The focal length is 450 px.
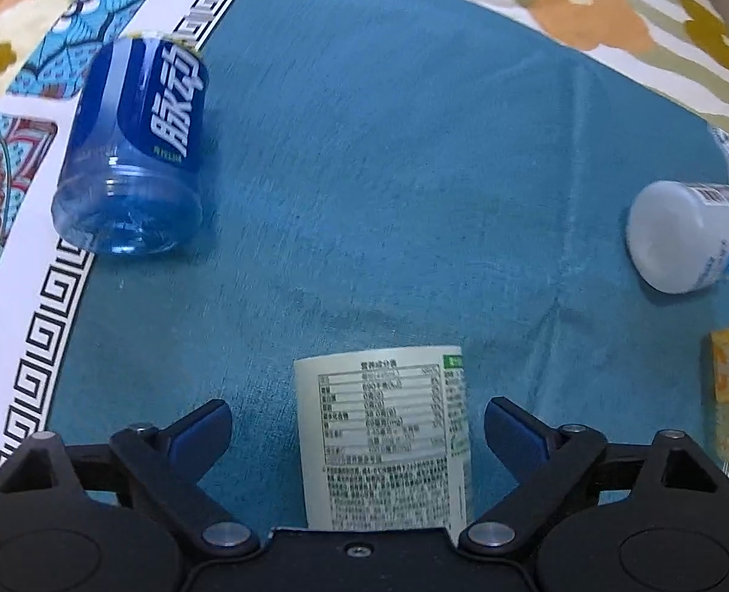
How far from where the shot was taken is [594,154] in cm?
23.8

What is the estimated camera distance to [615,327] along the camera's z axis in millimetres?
211

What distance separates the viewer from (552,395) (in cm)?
20.1

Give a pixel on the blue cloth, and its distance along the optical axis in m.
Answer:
(429, 157), 0.225 m

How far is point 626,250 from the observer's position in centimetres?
22.2

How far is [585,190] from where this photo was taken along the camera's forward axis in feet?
0.756

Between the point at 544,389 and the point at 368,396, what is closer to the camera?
the point at 368,396

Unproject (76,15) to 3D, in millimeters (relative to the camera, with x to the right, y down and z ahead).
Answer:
(-202, -201, 226)

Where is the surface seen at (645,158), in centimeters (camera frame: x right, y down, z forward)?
(18.1, -9.0, 24.4)

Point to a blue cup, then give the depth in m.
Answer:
[137,151], 0.147 m

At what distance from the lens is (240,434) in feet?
0.605

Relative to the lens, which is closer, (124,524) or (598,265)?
(124,524)

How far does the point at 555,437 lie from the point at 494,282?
11.3 centimetres

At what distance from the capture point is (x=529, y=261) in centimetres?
21.6

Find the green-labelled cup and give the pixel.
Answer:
(384, 436)

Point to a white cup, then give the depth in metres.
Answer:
(693,235), 0.173 metres

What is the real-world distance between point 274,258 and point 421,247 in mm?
68

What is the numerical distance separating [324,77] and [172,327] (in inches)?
6.12

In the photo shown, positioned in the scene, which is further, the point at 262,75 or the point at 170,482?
the point at 262,75

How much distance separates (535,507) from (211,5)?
31.3 cm

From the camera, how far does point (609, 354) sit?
0.208 meters
